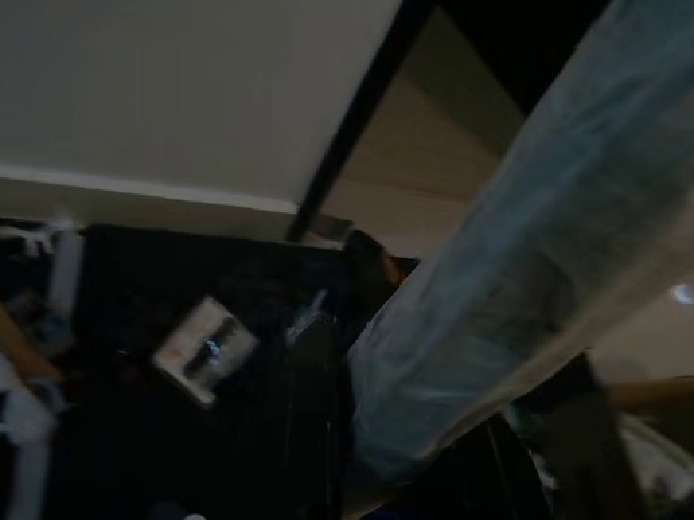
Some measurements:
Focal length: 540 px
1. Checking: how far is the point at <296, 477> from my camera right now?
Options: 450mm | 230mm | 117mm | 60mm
60mm
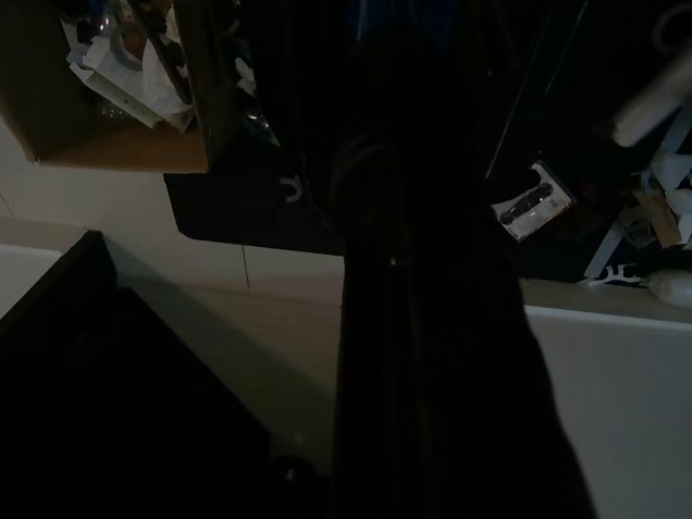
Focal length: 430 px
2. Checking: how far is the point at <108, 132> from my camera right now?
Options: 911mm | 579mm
579mm
